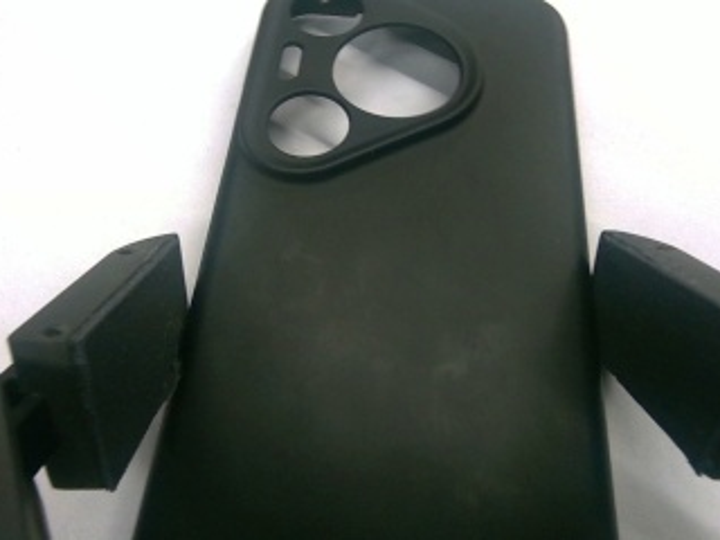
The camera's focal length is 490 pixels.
foreground pick, the spot at (673, 214) vs the black phone case located at (383, 338) = the black phone case located at (383, 338)
the spot at (109, 95) z distance from camera = 12.3 cm
the spot at (487, 406) depth value = 7.6 cm
the spot at (93, 158) depth estimate = 11.5 cm
the spot at (565, 370) camera depth = 7.8 cm
lens-to-spot at (631, 408) distance = 8.8 cm
distance from camera to the spot at (496, 295) = 8.4 cm
